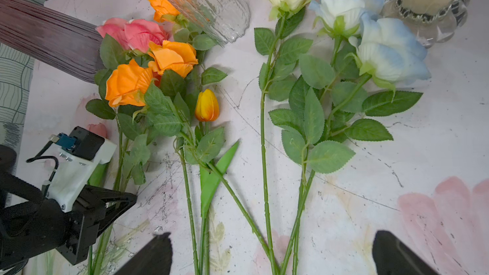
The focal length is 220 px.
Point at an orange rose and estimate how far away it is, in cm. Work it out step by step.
Location: (129, 80)
Endpoints: (122, 104), (136, 62)
Size in the image = sqrt((136 - 122)^2 + (104 - 62)^2) = 44 px
Actual size: about 5.9 cm
Distance = focal length * actual size / size in the image = 220 * 5.9 / 44 = 29.5 cm
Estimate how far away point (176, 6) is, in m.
0.279
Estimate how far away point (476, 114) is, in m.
0.232
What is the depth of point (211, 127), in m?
0.349
